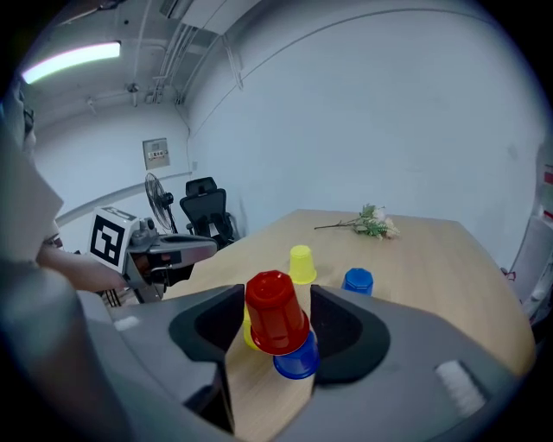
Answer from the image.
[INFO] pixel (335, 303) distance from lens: 66 mm
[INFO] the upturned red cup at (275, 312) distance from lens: 90 mm
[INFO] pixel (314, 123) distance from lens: 759 mm
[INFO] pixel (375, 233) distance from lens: 412 mm
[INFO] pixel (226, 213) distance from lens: 1884 mm
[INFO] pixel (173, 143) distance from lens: 1937 mm
